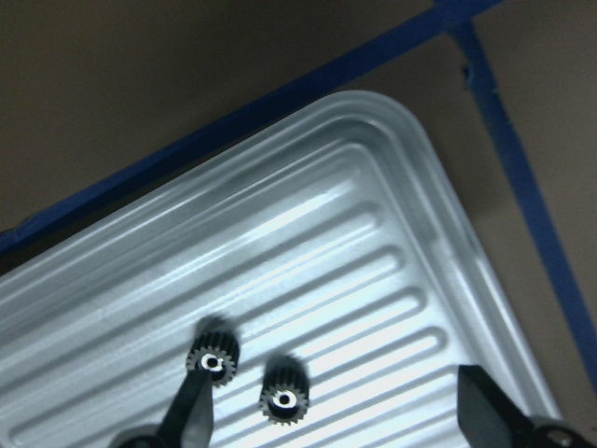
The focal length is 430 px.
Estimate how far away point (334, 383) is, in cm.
19.0
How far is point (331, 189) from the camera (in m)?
0.173
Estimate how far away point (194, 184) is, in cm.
17.4
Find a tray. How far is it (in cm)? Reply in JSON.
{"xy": [373, 177], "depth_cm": 17.1}
